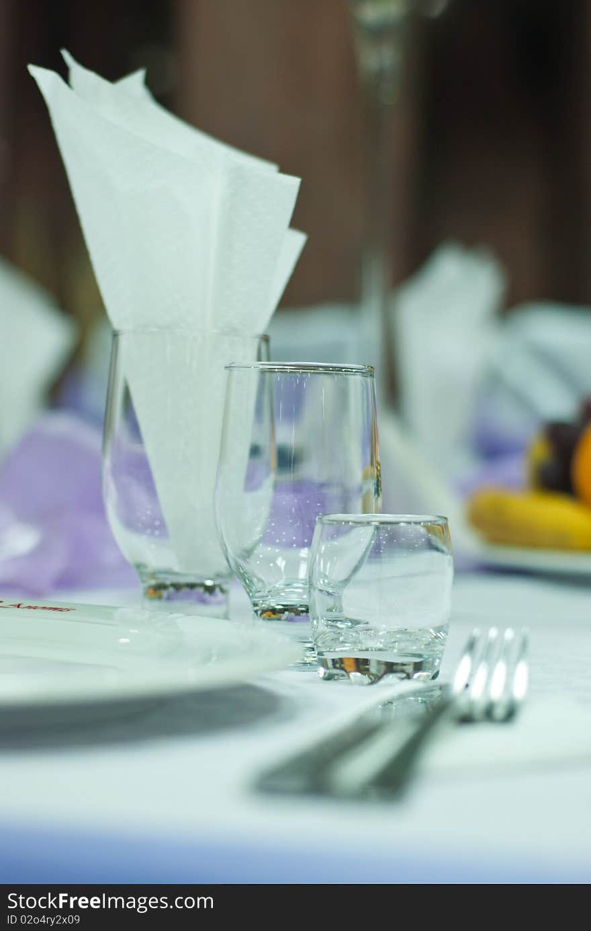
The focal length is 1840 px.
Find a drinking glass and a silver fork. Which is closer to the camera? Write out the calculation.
Drinking glass: pixel (291, 474), depth ≈ 74.4 cm
Silver fork: pixel (458, 702), depth ≈ 61.5 cm
Comparison: 61.5 < 74.4
Answer: silver fork
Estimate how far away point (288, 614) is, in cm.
74.1
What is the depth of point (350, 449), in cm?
75.0
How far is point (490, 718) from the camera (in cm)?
60.9
